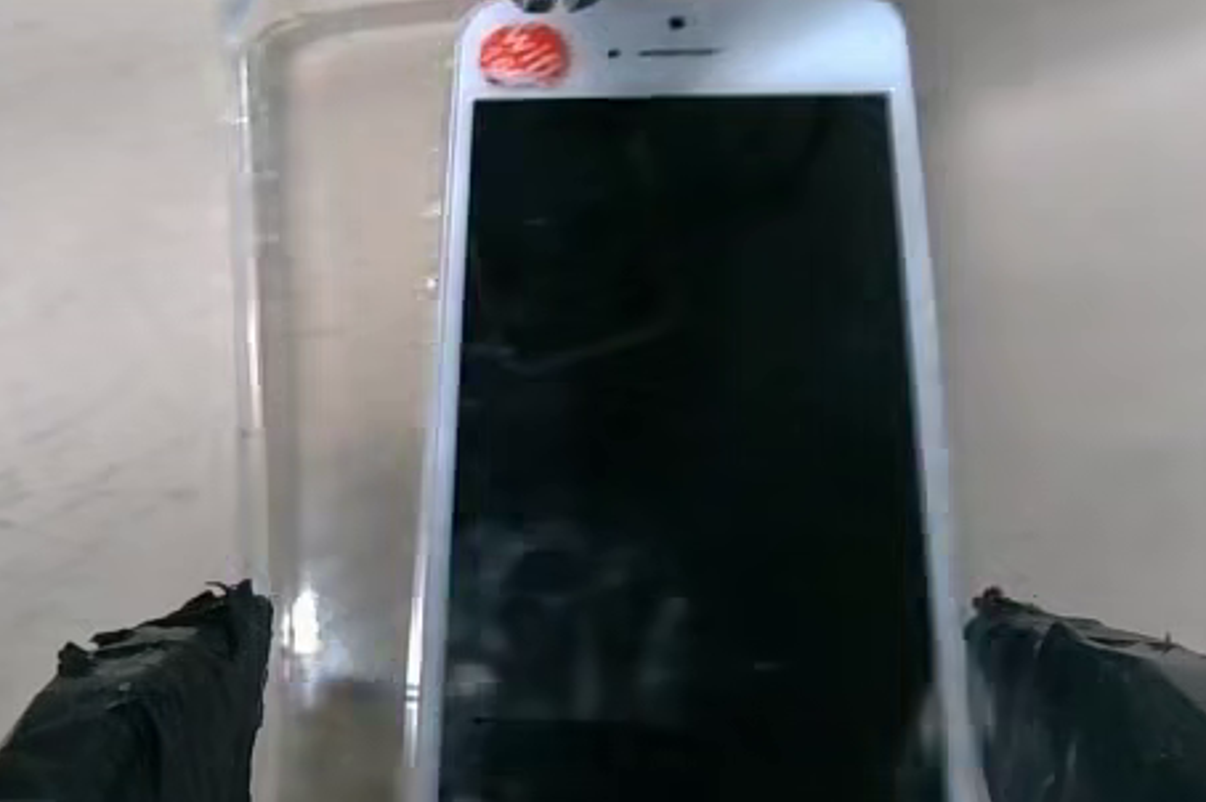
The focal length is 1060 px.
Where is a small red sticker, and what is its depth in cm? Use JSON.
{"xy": [519, 54], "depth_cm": 13.2}
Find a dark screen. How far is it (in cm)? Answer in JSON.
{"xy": [684, 487], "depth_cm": 10.9}
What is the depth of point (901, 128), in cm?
12.6
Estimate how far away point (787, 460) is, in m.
0.110
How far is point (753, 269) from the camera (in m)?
0.118
